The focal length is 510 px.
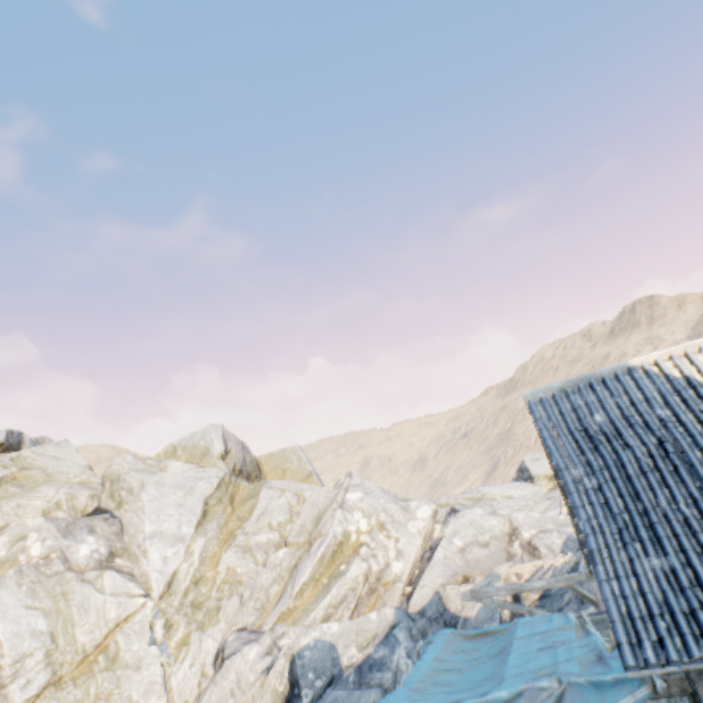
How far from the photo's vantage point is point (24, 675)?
790 inches

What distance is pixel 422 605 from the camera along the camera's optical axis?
1923cm

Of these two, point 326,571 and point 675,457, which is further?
point 326,571

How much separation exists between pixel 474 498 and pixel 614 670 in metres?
25.8

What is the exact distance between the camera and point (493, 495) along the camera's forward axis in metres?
29.7

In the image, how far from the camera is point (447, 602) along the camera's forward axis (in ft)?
62.8

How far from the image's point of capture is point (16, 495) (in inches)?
1055

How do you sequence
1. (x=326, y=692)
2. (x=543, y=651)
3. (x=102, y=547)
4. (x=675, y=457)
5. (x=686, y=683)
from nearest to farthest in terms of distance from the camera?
(x=686, y=683)
(x=675, y=457)
(x=543, y=651)
(x=326, y=692)
(x=102, y=547)

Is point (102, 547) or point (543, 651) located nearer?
point (543, 651)

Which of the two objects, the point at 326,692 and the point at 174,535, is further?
the point at 174,535

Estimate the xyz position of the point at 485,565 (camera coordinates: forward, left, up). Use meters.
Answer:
(20.25, -5.16, -8.21)

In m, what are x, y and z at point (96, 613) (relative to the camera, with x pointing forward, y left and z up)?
(21.80, 10.75, -10.94)

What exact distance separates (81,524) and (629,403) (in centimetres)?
2572

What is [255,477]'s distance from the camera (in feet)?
106

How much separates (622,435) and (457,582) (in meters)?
15.1

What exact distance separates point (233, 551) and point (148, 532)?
4.08 m

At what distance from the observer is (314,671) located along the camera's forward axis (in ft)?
56.0

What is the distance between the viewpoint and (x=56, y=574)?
2275 cm

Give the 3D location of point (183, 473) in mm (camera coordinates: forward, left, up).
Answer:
(27707, 9101, -6514)

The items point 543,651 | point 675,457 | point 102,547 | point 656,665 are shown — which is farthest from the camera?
point 102,547

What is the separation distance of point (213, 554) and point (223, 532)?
1.35m

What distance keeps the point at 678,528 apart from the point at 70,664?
77.3 feet

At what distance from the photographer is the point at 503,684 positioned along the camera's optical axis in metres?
6.16
